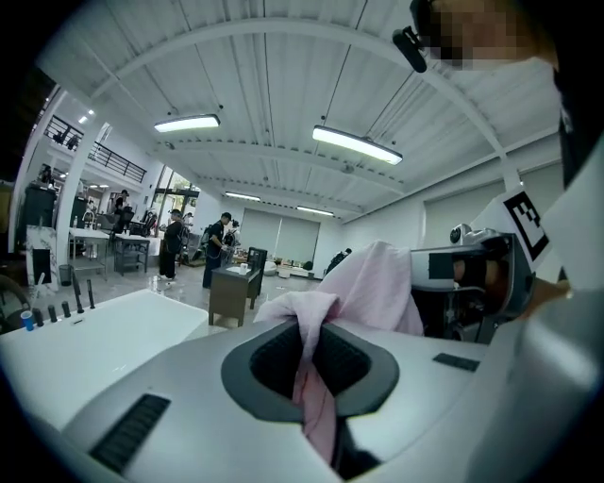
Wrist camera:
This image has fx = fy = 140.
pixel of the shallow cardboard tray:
not in view
hall (x, y):
(174, 246)
